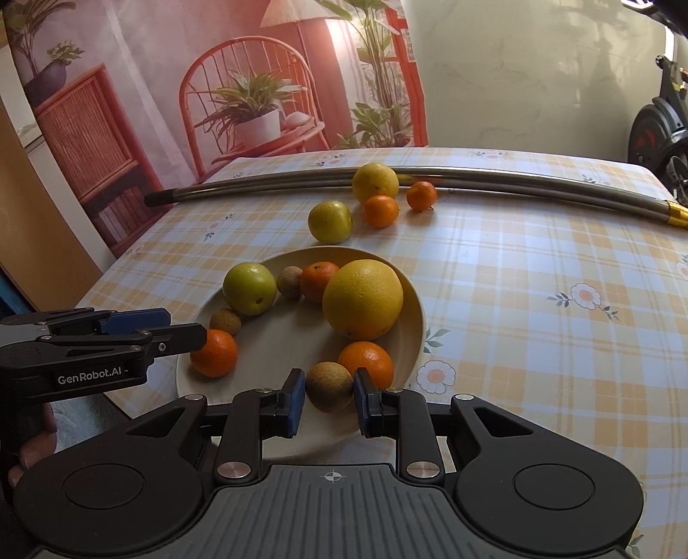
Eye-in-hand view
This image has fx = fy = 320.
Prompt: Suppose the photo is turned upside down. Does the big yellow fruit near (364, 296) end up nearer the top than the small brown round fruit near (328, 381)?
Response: no

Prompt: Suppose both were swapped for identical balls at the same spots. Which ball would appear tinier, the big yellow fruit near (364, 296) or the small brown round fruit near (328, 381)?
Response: the big yellow fruit

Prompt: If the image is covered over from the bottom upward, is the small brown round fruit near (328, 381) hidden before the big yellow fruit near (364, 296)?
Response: yes

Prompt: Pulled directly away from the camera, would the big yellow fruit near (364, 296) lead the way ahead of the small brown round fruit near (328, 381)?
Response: yes

